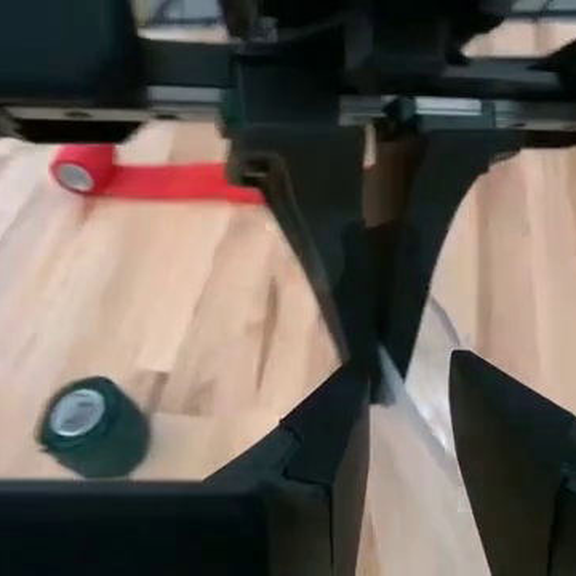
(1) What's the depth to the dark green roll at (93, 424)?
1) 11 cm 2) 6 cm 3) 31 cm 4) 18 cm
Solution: 3)
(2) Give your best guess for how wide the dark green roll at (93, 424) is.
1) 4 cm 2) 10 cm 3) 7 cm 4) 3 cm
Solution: 3)
